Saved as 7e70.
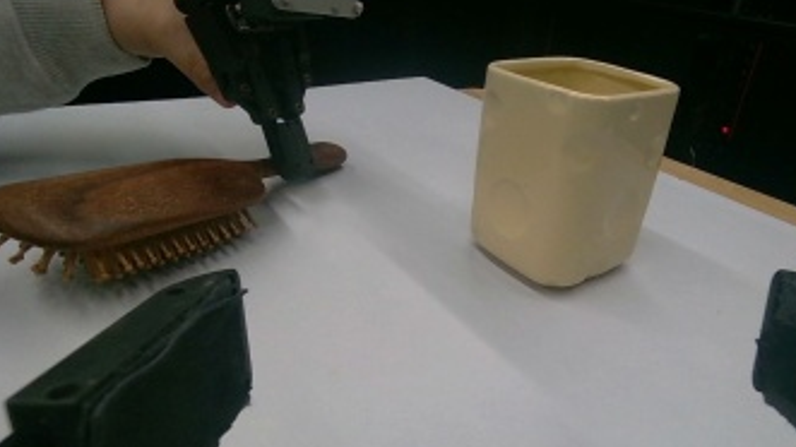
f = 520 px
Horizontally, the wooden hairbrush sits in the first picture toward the left.
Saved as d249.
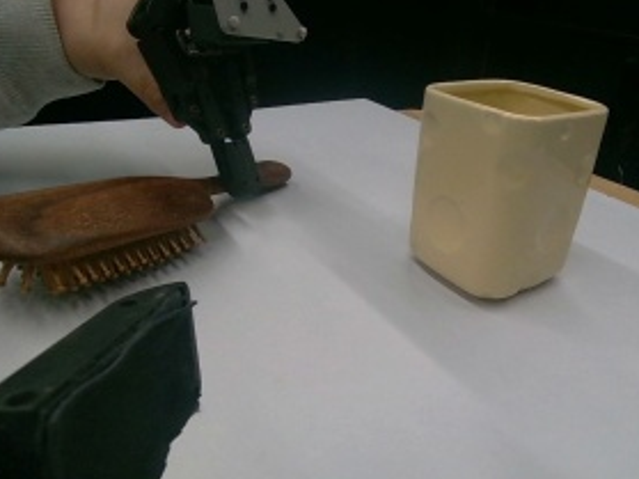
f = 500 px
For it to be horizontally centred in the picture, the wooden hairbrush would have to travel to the right.
